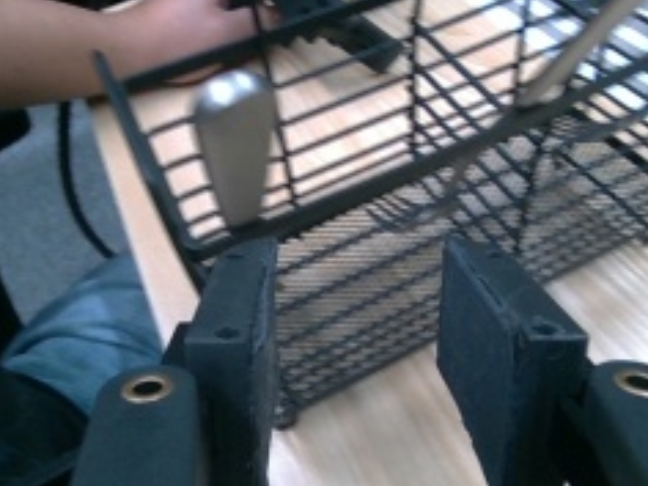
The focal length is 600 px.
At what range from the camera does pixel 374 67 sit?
38.1 centimetres

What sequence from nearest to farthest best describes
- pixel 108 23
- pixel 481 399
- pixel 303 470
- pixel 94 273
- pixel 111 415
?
pixel 111 415, pixel 481 399, pixel 303 470, pixel 108 23, pixel 94 273

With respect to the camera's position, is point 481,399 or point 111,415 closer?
point 111,415

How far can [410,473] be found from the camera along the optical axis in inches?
8.86

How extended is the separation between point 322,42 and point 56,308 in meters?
0.260

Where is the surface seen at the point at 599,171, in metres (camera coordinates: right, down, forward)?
(0.140, -0.036, 0.306)

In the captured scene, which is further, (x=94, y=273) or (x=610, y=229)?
(x=94, y=273)

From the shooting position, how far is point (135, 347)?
35.0 centimetres

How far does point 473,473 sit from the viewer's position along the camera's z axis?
22.2 centimetres

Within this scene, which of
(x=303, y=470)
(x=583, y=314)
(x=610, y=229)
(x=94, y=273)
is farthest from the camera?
(x=94, y=273)

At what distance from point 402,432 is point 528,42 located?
0.275 m

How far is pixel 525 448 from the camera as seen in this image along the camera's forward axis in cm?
7.5

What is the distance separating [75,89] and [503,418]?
37.4 centimetres

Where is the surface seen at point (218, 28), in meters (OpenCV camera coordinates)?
(-0.068, -0.137, 0.381)

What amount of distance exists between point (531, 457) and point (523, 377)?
0.012 metres

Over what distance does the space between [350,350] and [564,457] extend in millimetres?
189

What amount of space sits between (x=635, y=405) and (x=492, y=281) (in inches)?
0.99

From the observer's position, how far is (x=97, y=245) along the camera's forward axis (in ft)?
1.960

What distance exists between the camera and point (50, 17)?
353 mm

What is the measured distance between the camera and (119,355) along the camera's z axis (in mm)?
347

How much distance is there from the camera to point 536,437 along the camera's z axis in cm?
7.5

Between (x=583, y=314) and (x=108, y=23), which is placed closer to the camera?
(x=583, y=314)

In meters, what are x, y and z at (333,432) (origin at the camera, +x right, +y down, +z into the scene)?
(0.004, 0.076, 0.239)
